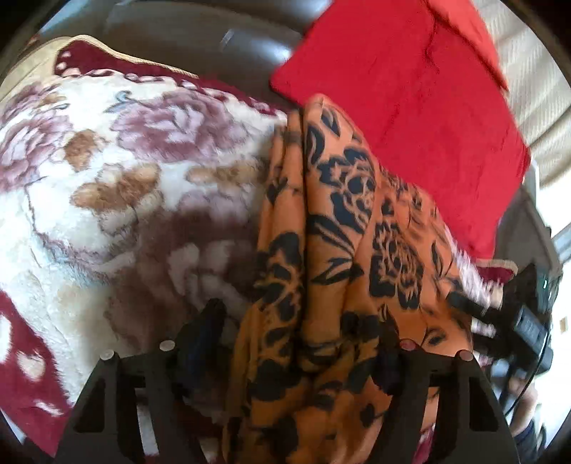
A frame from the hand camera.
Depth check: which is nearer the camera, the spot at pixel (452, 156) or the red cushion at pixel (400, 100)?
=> The red cushion at pixel (400, 100)
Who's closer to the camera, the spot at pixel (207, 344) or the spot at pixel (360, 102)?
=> The spot at pixel (207, 344)
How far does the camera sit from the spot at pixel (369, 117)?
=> 14.0 inches
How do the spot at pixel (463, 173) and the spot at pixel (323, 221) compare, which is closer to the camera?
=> The spot at pixel (323, 221)
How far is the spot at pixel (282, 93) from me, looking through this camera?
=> 12.5 inches
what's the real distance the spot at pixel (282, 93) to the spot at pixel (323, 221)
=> 13.1 inches
